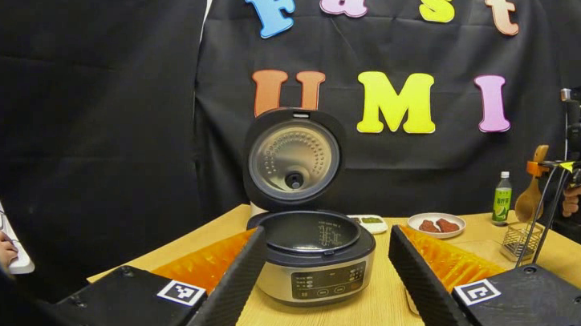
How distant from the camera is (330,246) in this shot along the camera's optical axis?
56.4 centimetres

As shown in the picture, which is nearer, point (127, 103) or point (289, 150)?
point (289, 150)

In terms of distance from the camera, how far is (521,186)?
827 mm

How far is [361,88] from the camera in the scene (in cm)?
102.3

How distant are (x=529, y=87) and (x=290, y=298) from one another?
4.396ft

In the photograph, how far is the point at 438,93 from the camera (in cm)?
94.3

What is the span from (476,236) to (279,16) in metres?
1.297

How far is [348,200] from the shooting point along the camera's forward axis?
1079 mm

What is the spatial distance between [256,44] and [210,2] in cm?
39.8

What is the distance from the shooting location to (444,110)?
3.102 ft

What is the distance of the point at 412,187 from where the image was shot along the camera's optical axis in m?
1.020

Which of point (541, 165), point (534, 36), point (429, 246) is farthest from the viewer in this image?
point (534, 36)

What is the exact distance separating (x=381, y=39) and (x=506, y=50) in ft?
2.149

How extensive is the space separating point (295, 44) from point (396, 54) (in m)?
0.464

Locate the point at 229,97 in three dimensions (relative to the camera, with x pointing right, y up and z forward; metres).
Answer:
(-0.282, 0.319, 1.084)

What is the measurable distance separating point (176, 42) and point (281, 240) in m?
0.984

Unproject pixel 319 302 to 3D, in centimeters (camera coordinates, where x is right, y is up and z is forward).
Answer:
(3.7, -28.9, 39.7)

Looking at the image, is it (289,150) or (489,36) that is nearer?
(289,150)

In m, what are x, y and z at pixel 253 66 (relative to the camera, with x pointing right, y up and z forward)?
(-0.183, 0.487, 1.076)

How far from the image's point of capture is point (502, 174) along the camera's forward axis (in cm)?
64.8

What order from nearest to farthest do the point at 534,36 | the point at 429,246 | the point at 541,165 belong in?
the point at 429,246 < the point at 541,165 < the point at 534,36

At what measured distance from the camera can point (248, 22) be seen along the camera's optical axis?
1.044 m

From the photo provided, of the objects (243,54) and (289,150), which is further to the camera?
(243,54)
